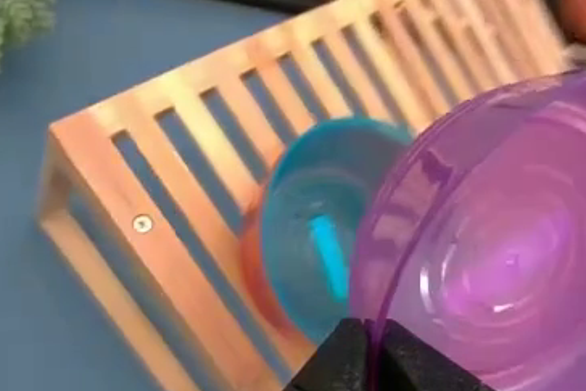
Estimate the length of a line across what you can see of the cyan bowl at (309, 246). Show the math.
Actual span ≈ 10.2 cm
Opposite edges: (284, 310), (356, 117)
Span in the image = √((356 - 284)² + (310 - 117)²) = 206 px
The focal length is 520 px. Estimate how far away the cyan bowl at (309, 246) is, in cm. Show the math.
Depth = focal length × actual span / span in the image = 520 × 10.2 / 206 = 25.7 cm
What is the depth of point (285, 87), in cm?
28.5
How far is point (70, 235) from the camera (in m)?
0.38
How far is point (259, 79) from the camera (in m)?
0.28
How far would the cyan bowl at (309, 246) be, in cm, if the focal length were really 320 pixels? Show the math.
Depth = focal length × actual span / span in the image = 320 × 10.2 / 206 = 15.8 cm
